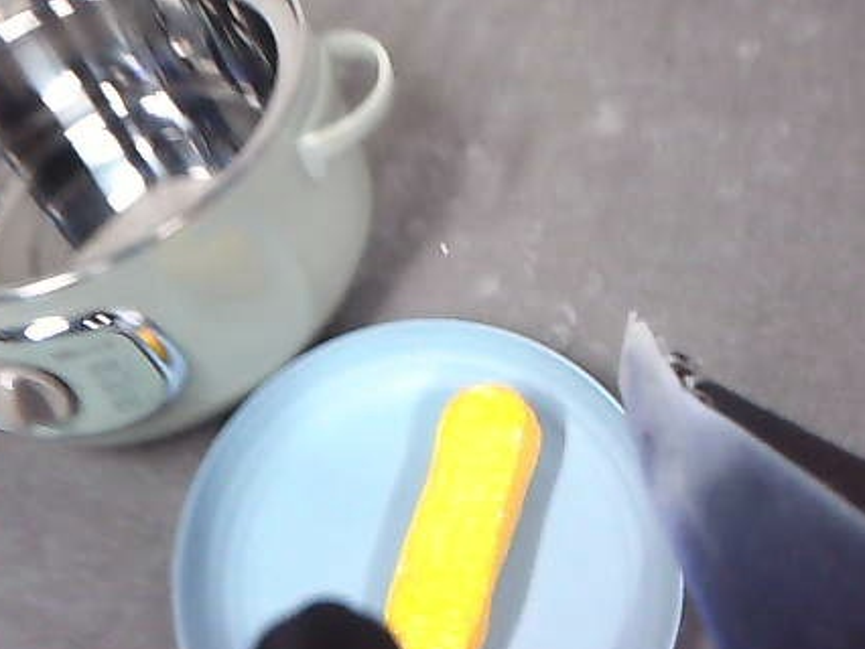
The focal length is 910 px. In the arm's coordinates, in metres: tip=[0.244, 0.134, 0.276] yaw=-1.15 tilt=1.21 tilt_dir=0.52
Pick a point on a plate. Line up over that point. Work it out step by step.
Plate: at (297, 520)
Going straight down, the gripper lands: below the picture
Gap right in the picture ≈ -0.069 m
Gap up in the picture ≈ 0.114 m
Picture right, in the arm's axes = (cos(yaw), sin(yaw)) = (cos(-1.15), sin(-1.15)) = (0.408, -0.913)
Picture up, in the arm's axes = (-sin(yaw), cos(yaw)) = (0.913, 0.408)
Move = gap right × picture right + gap up × picture up = -0.069 × (0.408, -0.913) + 0.114 × (0.913, 0.408) = (0.076, 0.110) m
Goal = tip + move = (0.244, 0.134) + (0.076, 0.110) = (0.320, 0.244) m
Length of the move = √(0.076² + 0.110²) = 0.134 m
Lined up before moving (within 0.02 m)? 0.134 ≥ 0.02, so no
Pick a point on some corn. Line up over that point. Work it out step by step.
Corn: at (459, 528)
Going straight down, the gripper lands: below the picture
Gap right in the picture ≈ 0.002 m
Gap up in the picture ≈ 0.086 m
Picture right, in the arm's axes = (cos(yaw), sin(yaw)) = (cos(-1.15), sin(-1.15)) = (0.408, -0.913)
Picture up, in the arm's axes = (-sin(yaw), cos(yaw)) = (0.913, 0.408)
Move = gap right × picture right + gap up × picture up = 0.002 × (0.408, -0.913) + 0.086 × (0.913, 0.408) = (0.079, 0.033) m
Goal = tip + move = (0.244, 0.134) + (0.079, 0.033) = (0.323, 0.167) m
Length of the move = √(0.079² + 0.033²) = 0.086 m
Lined up before moving (within 0.02 m)? 0.086 ≥ 0.02, so no
